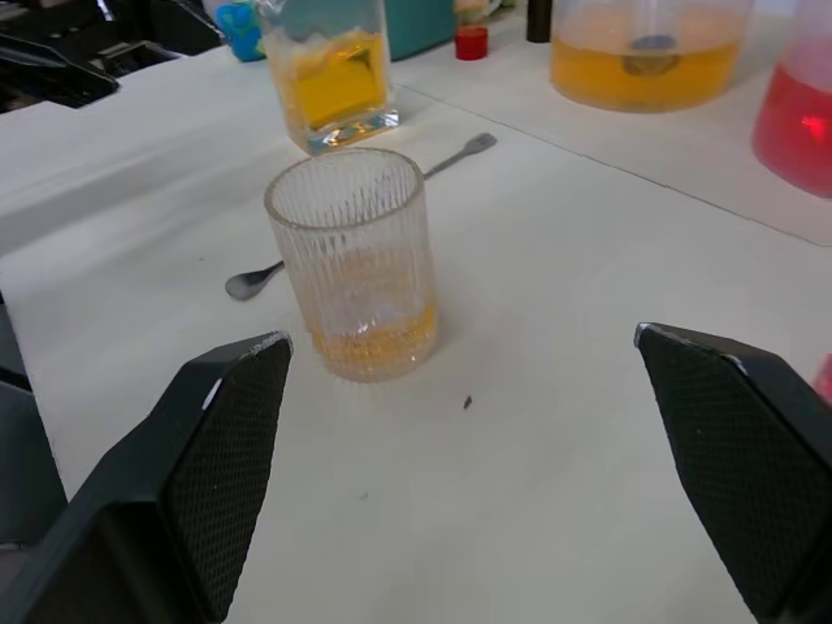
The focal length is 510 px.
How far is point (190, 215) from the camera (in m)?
0.386
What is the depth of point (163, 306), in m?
0.309
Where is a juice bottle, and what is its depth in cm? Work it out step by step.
Pixel: (625, 55)
Endpoints: (553, 55), (737, 55)
Size in pixels = 737 - 553 = 184 px
True size ≈ 15.7 cm
Distance = focal length × true size / size in pixels = 510 × 15.7 / 184 = 43.5 cm
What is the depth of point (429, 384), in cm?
24.9
